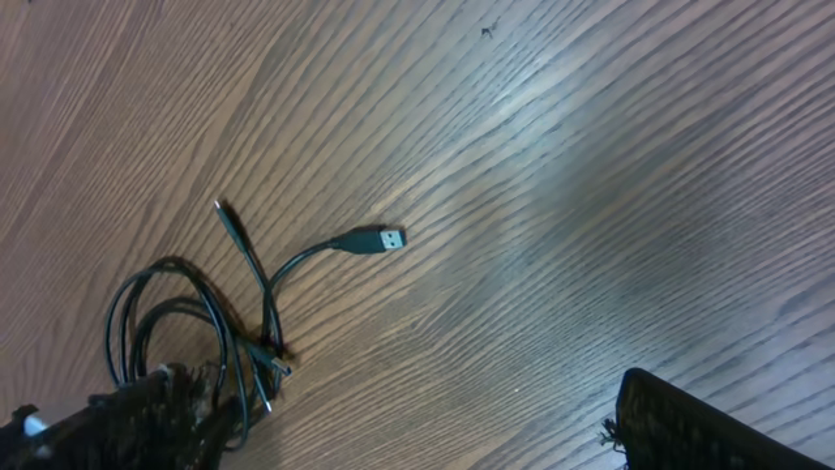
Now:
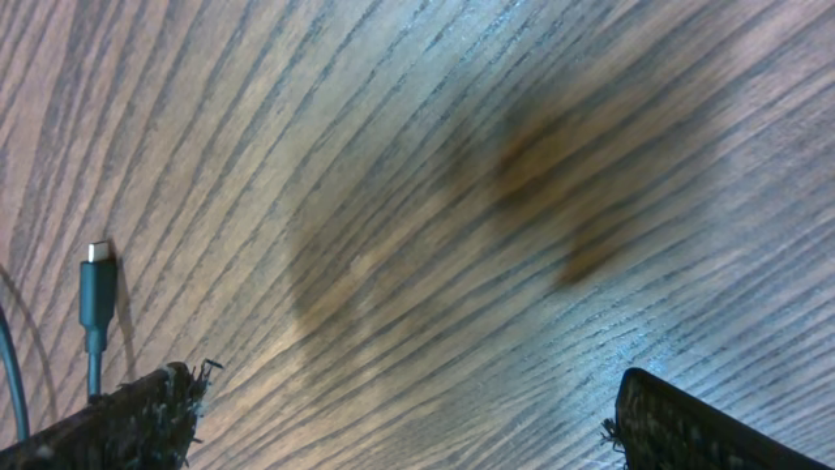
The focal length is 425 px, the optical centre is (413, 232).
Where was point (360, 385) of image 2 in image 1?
[368, 277]
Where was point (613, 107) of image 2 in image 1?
[497, 139]
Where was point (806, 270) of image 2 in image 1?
[583, 225]
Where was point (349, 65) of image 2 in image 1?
[381, 109]
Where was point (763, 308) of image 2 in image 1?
[565, 243]
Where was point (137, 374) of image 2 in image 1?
[245, 265]
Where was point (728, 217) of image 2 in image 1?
[548, 195]
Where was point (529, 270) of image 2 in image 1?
[457, 216]
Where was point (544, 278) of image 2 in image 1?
[464, 221]
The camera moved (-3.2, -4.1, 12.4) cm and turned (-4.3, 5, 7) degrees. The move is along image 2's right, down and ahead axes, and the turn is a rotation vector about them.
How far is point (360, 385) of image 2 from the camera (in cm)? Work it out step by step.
Same point in image 1: (368, 277)
Lens distortion: small
Corrected for the turn = (368, 277) rotated by (4.3, -5, -7) degrees = (334, 253)
Shift in y = 253 - 385 = -132 px
Pixels from centre = 253 - 232 = 21 px
Depth = (focal length * move down - pixels from centre * move ahead) / shift = (425 * (-4.1) - 21 * 12.4) / (-132) = (-1742.5 - 260.4) / (-132) = -2002.9 / (-132) = 15.2 cm
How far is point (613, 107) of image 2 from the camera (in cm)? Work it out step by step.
Same point in image 1: (497, 139)
Lens distortion: small
Corrected for the turn = (497, 139) rotated by (4.3, -5, -7) degrees = (446, 99)
Shift in x = 446 - 613 = -167 px
Pixels from centre = 446 - 413 = 33 px
Depth = (focal length * move right - pixels from centre * move ahead) / shift = (425 * (-3.2) - 33 * 12.4) / (-167) = (-1360 - 409.2) / (-167) = -1769.2 / (-167) = 10.6 cm
